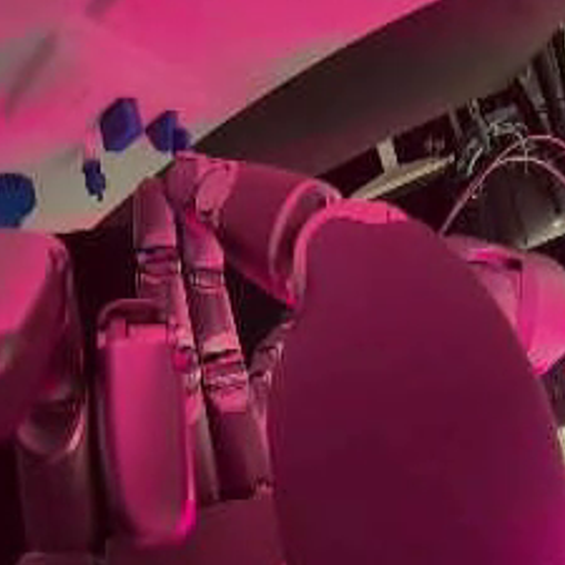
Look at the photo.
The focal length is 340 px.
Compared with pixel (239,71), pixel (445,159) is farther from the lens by 110.7 cm.
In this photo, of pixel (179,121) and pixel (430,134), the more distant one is pixel (430,134).
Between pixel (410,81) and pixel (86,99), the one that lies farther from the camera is pixel (410,81).
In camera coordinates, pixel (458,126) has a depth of 126.0 cm.
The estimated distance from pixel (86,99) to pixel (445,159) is 145.1 cm.
